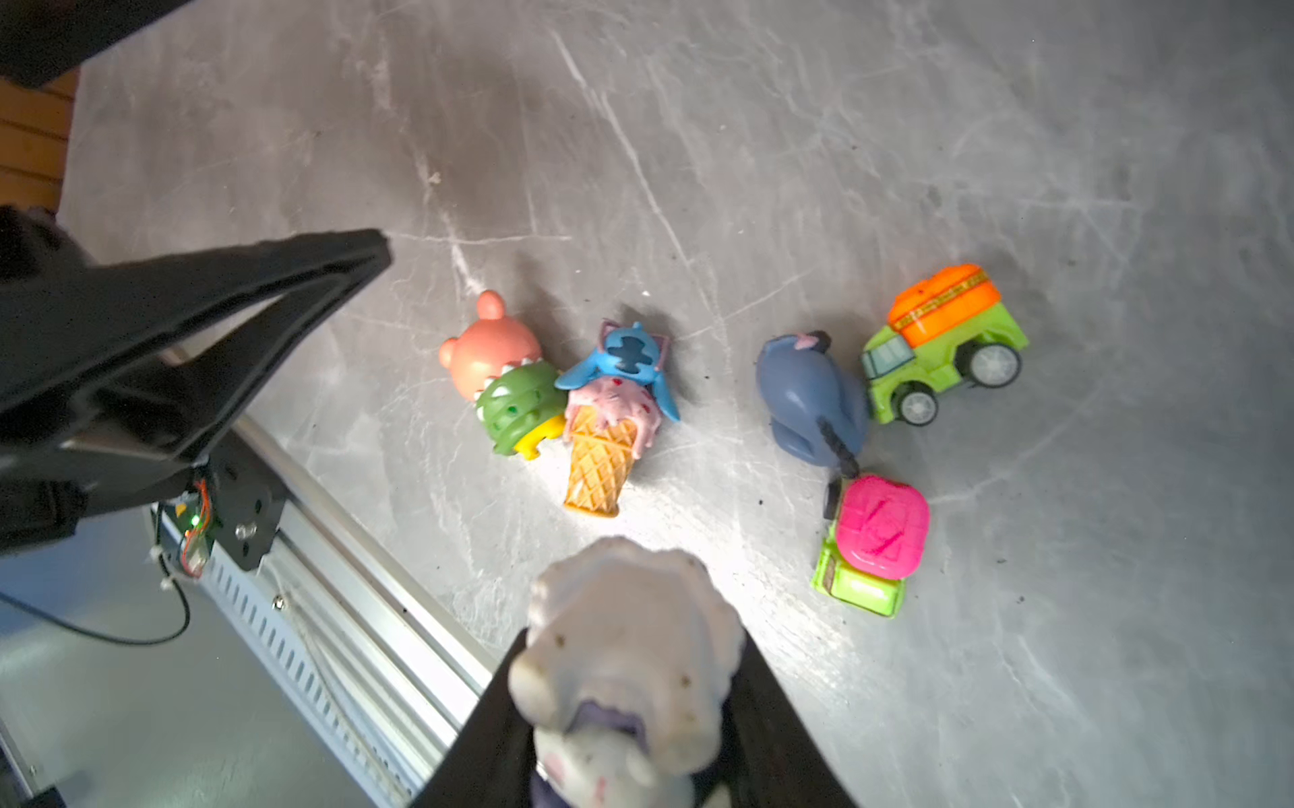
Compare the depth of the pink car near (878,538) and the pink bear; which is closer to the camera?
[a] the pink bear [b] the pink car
[b] the pink car
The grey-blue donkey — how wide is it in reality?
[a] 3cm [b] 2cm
[a] 3cm
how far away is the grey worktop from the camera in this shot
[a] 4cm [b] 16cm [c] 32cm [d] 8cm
[b] 16cm
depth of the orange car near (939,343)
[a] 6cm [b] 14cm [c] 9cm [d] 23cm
[b] 14cm
